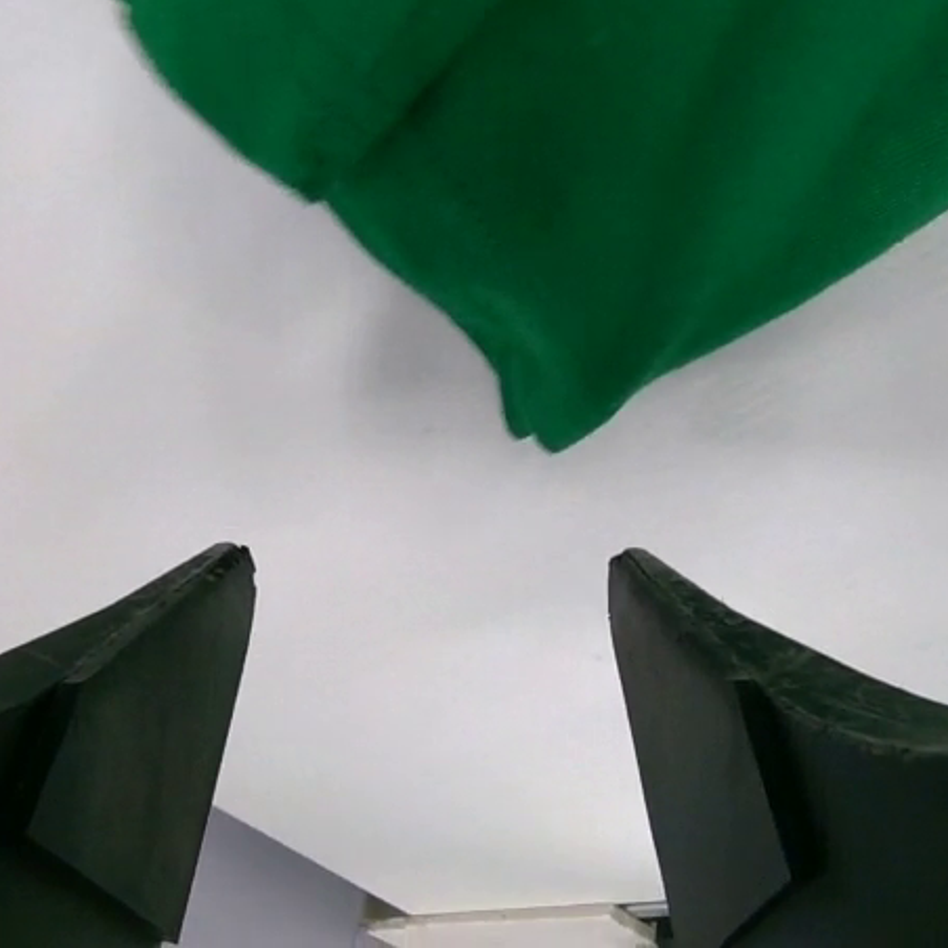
How far past the fingertips, in the pointing direction, is the green t-shirt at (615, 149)?
The green t-shirt: 0.03 m.
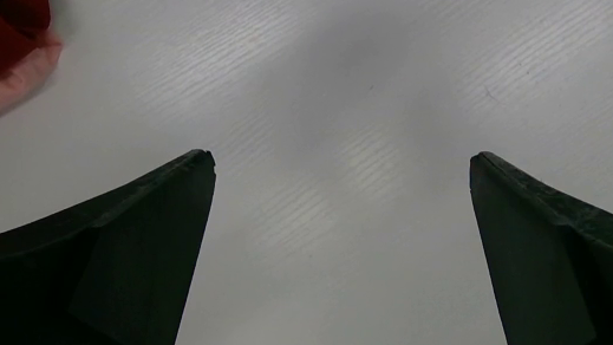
How far past the fingertips, in the pointing direction, is the red cloth at (14, 6)?
The red cloth at (14, 6): 0.12 m.
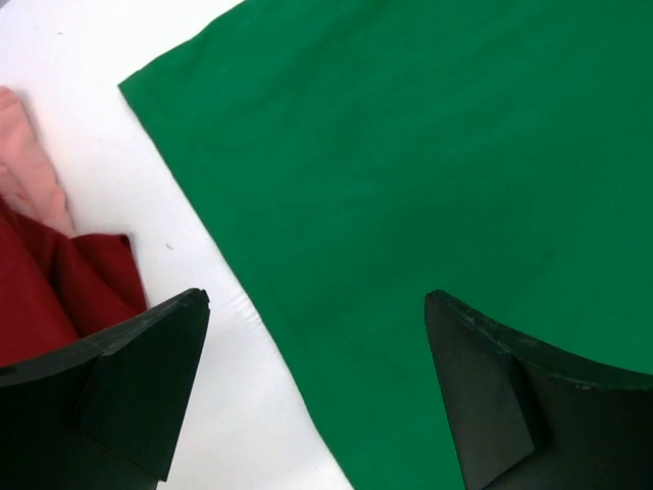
How far past the fingertips, in the pointing direction, is the green cloth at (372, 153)?
The green cloth: 0.15 m.
